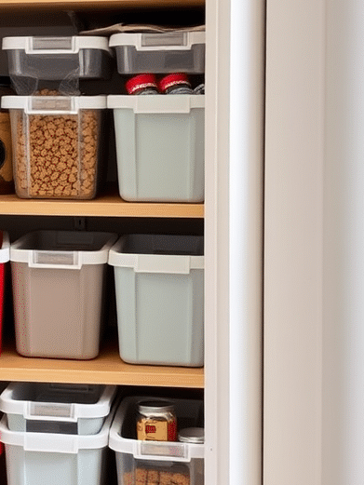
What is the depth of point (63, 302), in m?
2.344
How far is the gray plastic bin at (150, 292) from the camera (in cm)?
226.6
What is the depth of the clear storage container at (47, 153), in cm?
230.5
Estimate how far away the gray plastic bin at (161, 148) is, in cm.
223.4
